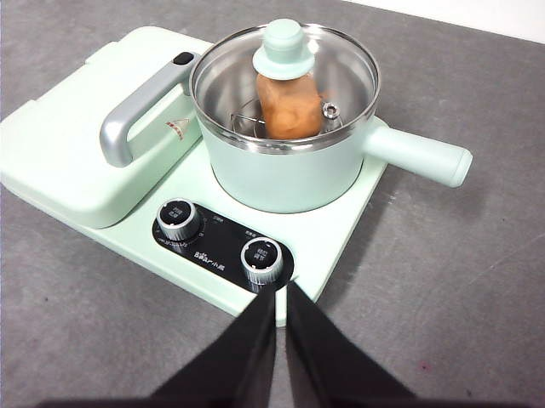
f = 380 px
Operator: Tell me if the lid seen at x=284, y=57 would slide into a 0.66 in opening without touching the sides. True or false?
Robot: False
